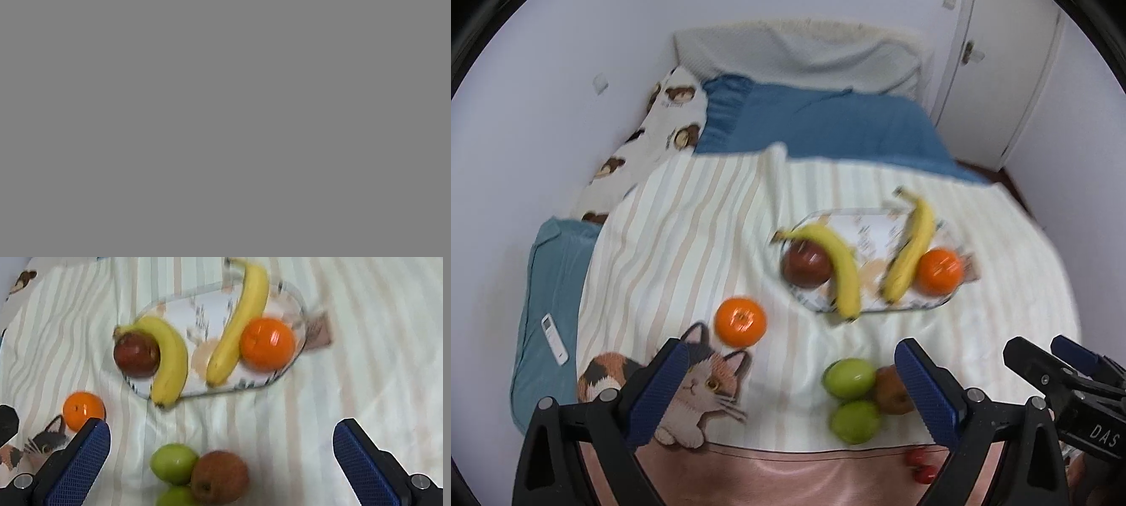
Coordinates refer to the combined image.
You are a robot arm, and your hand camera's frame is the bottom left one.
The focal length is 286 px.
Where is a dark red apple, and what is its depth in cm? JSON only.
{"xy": [136, 353], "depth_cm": 36.8}
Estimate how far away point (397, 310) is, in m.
0.302
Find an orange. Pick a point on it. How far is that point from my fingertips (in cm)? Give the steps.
Where the fingertips would meet: pixel (222, 418), depth ≈ 12.9 cm
Orange: pixel (268, 344), depth ≈ 31.4 cm
Ahead = object depth − fingertip depth = 31.4 − 12.9 = 18.5 cm
Right of the fingertips ≈ 5.2 cm
Down from the fingertips ≈ -3.2 cm
Distance = √(ahead² + right² + down²) = √(18.5² + 5.2² + (-3.2)²) = 19.5 cm
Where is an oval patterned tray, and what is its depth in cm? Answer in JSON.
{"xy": [186, 309], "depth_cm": 42.7}
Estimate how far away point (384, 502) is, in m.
0.062
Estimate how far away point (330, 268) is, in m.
0.392
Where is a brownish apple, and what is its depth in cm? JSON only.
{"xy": [221, 477], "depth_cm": 27.3}
